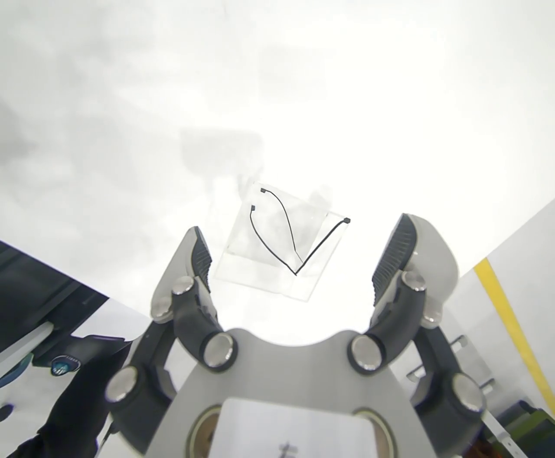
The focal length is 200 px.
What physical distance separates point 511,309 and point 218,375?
2157 millimetres

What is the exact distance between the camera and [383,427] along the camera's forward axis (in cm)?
4.6

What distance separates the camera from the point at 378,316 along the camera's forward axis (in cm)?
7.1

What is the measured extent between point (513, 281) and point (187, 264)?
1.99 meters

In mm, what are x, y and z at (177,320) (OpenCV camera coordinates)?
(-42, 39, 70)

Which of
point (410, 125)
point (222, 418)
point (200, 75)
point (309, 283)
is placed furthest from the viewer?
point (309, 283)

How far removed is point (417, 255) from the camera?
2.97 inches

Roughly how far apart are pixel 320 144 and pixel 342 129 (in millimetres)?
26

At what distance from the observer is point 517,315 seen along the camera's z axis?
141.2cm

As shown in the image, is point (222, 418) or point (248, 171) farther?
point (248, 171)

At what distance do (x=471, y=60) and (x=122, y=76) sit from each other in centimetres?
31.1

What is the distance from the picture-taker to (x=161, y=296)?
0.267 feet

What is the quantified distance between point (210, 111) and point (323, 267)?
19.6 centimetres

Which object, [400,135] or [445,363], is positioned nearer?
[445,363]

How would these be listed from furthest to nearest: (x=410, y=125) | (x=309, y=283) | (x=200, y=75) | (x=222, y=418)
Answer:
1. (x=309, y=283)
2. (x=410, y=125)
3. (x=200, y=75)
4. (x=222, y=418)

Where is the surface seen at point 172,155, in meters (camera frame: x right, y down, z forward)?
(-0.107, -0.052, 0.169)

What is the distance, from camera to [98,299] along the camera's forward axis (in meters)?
0.52

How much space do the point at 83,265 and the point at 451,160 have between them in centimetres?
39.3

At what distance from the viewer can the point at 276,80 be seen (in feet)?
0.54

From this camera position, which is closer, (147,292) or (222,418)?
(222,418)

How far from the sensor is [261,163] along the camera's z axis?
18.4 centimetres

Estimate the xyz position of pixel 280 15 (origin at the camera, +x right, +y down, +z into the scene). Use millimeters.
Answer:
(-11, -157, 154)

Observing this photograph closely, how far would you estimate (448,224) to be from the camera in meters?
0.24
